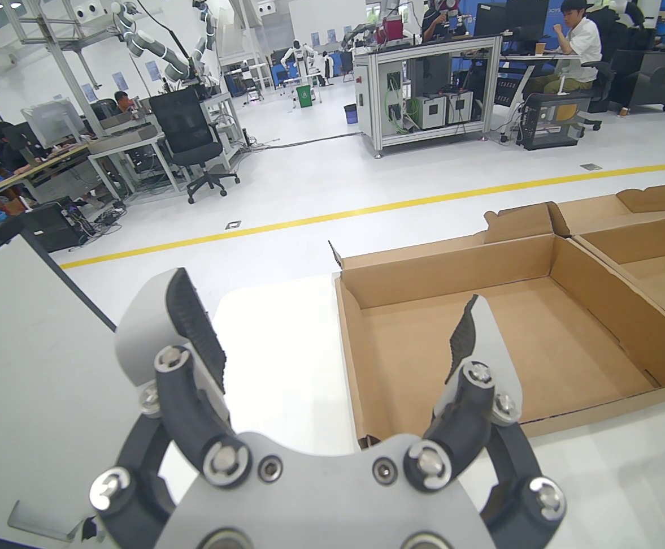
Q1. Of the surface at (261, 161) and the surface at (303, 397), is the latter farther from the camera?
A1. No.

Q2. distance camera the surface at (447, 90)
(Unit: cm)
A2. 288

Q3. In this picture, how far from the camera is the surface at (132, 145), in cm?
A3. 281

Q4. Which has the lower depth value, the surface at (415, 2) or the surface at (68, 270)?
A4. surface at (68, 270)

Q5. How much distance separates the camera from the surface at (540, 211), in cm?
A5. 40

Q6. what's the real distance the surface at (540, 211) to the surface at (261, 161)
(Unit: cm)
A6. 365

